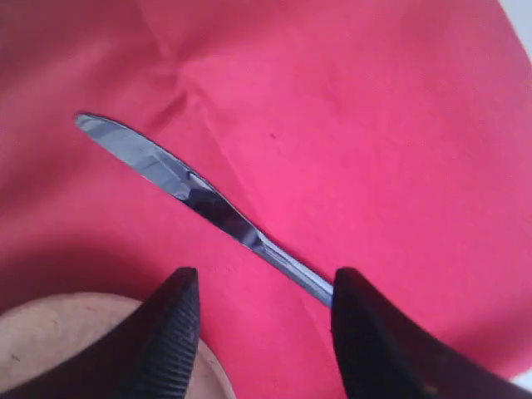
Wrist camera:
**Is the knife on the left or right of the gripper as seen in the photo?**
left

**What's the forward offset of the knife from the fingertips along the tool axis? Roughly is fine.**
about 9cm

